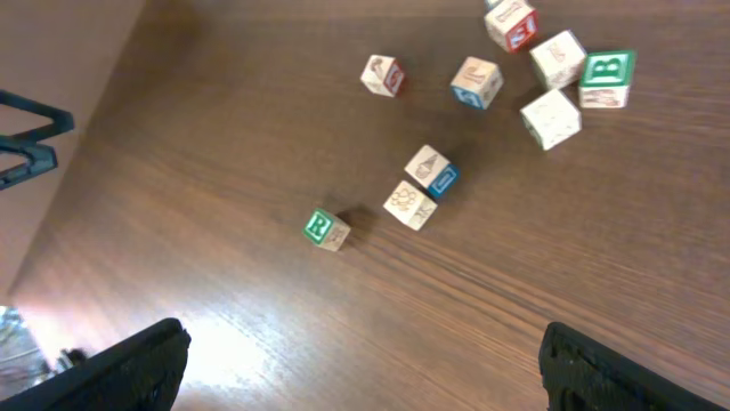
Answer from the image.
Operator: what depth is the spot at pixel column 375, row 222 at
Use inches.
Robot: ~14.6 inches
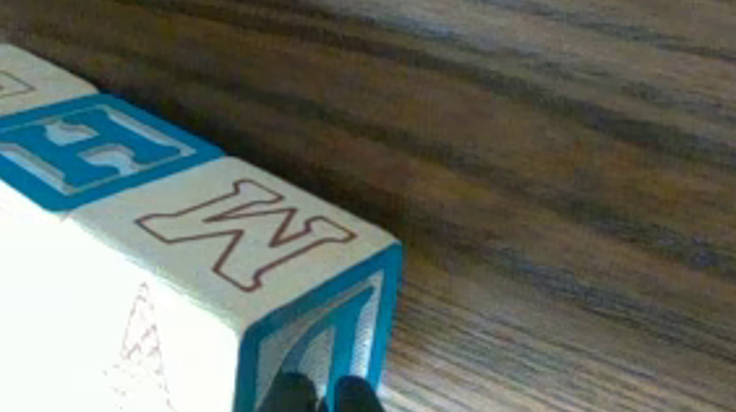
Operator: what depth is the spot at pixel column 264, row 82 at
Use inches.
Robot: ~4.7 inches
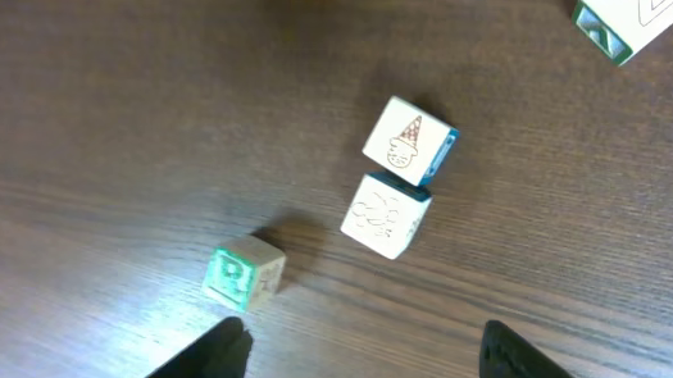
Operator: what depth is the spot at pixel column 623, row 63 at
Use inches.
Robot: ~6.8 inches
